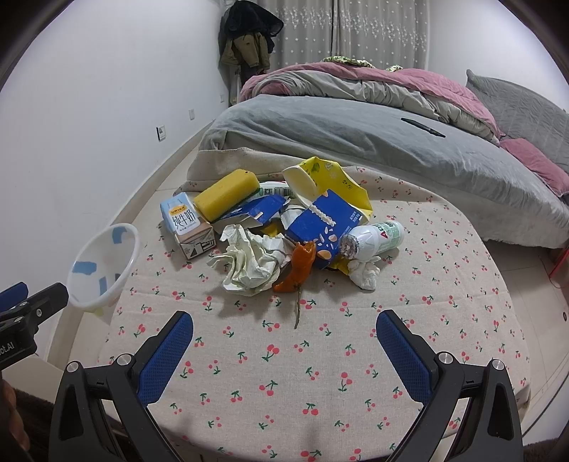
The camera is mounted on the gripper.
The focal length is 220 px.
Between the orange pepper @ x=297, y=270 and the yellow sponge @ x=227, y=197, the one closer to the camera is the orange pepper.
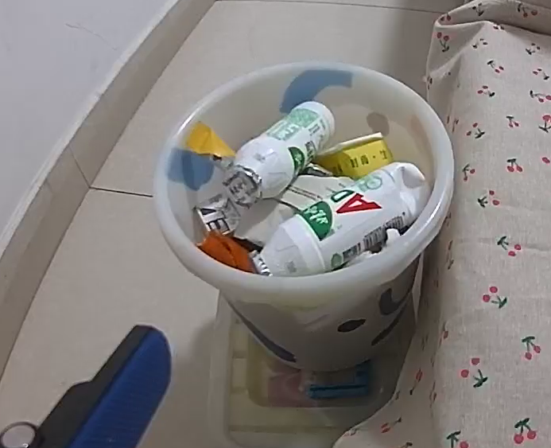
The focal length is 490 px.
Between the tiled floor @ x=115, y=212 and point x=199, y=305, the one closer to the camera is point x=199, y=305.
